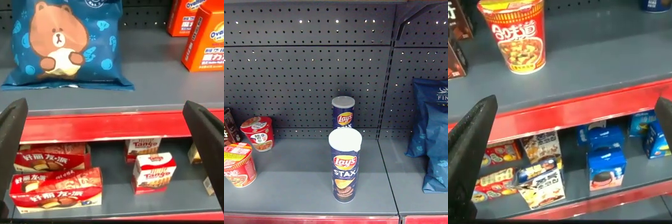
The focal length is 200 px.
- real distance point (36, 23) to the bear bag near (65, 40): 42 mm.
- the bear bag near (65, 40) camera distance: 252 mm.
- farther from camera (point (101, 146) vs point (36, 23)): Point (101, 146).
- point (2, 44) camera range: 394 mm.
- shallower of point (7, 128) and point (163, 89): Point (7, 128).
- camera-to-point (155, 162) distance: 521 mm.
- depth to point (134, 100): 290 mm.
- direct distance point (2, 44)–point (7, 128): 379 mm.
